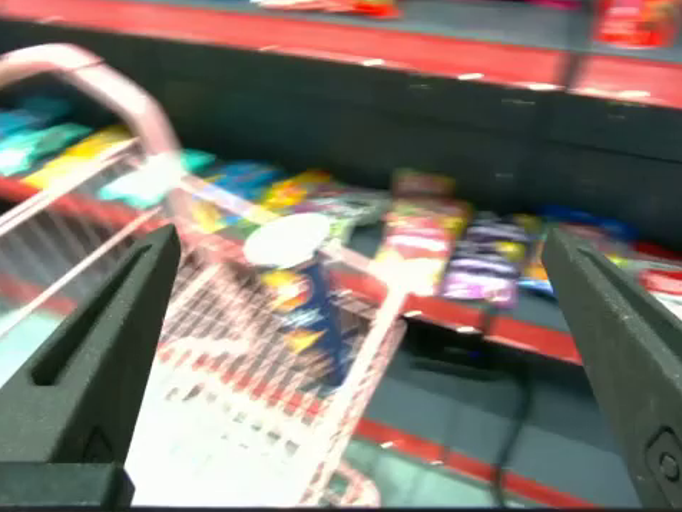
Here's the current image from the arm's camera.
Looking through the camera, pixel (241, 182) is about 100.7 cm away.
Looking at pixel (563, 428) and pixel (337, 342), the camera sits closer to pixel (337, 342).
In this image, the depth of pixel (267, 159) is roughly 112.0 cm.
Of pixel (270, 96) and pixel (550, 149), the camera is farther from pixel (270, 96).
